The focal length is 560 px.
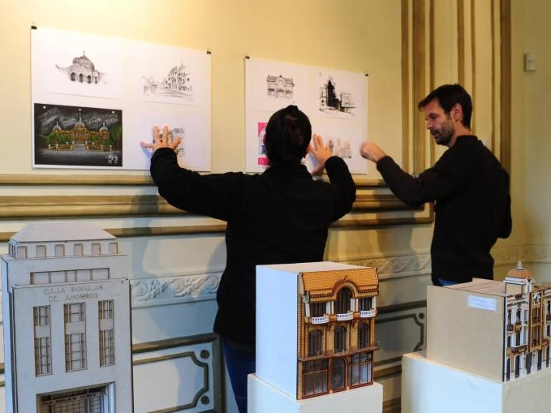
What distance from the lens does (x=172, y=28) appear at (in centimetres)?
247

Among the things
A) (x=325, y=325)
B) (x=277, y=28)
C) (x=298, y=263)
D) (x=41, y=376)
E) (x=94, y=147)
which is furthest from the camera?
(x=277, y=28)

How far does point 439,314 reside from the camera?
1.90m

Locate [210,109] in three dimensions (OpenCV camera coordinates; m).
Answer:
(-0.29, -0.44, 2.56)

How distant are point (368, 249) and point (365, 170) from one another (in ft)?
1.43

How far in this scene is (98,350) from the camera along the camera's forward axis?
1.38 meters

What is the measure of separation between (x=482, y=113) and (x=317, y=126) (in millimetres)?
1376

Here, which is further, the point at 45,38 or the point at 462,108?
the point at 462,108

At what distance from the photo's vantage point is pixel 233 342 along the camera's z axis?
80.8 inches

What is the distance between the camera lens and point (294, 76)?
2807 millimetres

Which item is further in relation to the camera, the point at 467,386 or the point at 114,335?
the point at 467,386

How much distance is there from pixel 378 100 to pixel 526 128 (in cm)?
145

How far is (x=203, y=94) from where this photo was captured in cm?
253

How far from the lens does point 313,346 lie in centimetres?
159

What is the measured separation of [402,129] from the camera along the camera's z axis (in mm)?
3230

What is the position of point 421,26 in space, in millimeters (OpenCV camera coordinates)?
(861, -1059, 3309)

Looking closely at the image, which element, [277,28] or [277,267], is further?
[277,28]

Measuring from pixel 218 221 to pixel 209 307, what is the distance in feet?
1.30

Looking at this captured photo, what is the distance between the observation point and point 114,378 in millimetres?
1396

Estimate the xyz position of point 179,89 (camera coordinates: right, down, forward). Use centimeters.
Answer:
(-42, -51, 247)

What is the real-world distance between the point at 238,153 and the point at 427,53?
1.46 metres

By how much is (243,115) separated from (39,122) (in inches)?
35.1

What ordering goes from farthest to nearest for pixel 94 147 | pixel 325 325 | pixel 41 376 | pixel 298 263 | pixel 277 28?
pixel 277 28
pixel 94 147
pixel 298 263
pixel 325 325
pixel 41 376
